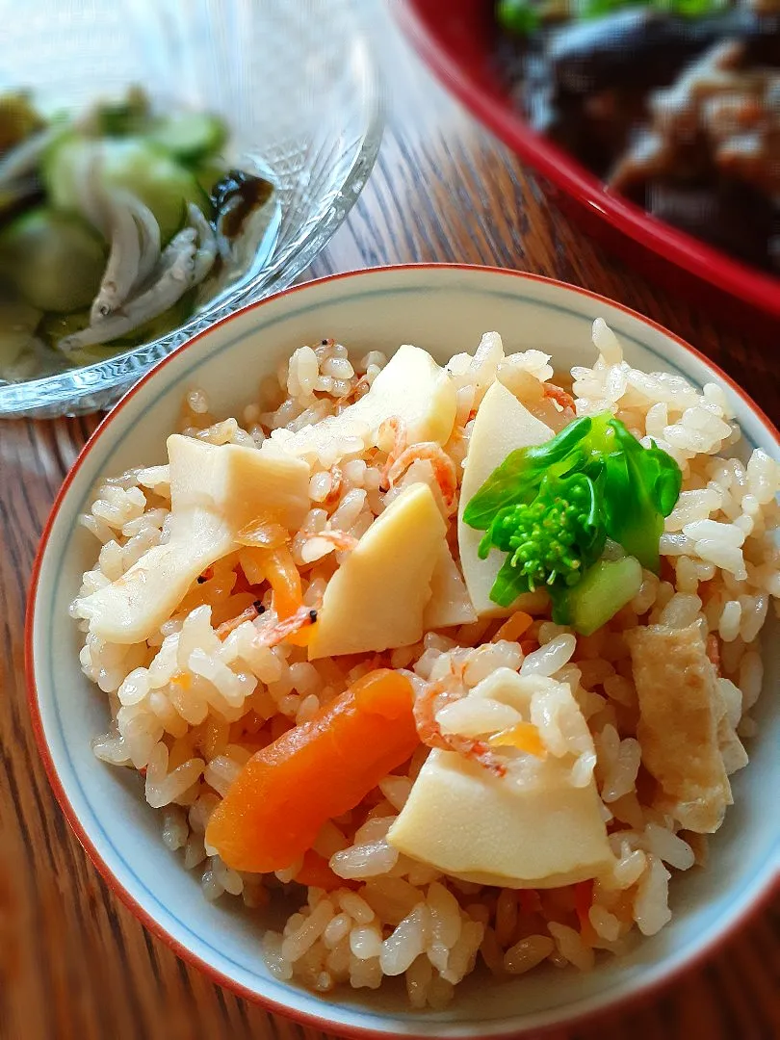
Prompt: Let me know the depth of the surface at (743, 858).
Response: 20.1 cm

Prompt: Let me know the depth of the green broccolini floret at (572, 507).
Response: 19.7 cm

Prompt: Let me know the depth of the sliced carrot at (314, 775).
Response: 19.8 cm

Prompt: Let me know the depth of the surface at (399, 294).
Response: 24.3 cm

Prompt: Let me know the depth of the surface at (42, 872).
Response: 23.5 cm

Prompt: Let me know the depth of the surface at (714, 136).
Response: 24.6 cm

